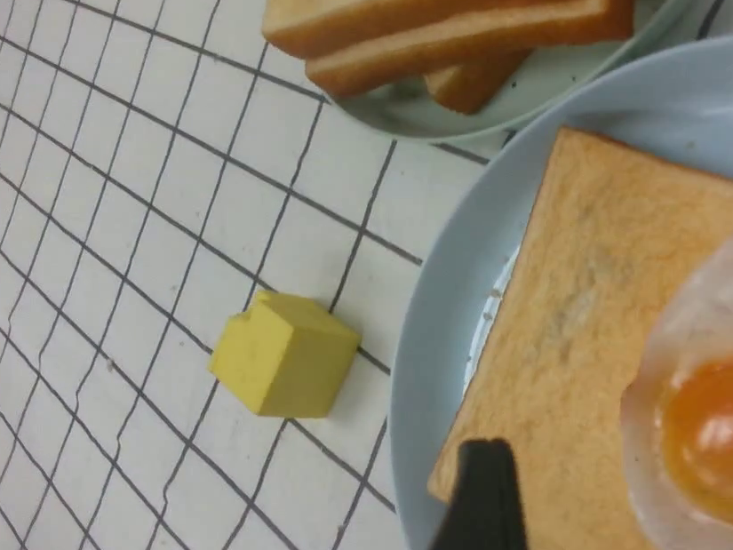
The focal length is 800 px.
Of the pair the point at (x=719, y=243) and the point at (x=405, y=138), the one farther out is the point at (x=405, y=138).
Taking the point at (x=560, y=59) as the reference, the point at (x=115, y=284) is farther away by 0.179 metres.
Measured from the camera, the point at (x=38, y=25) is 0.543 metres away.
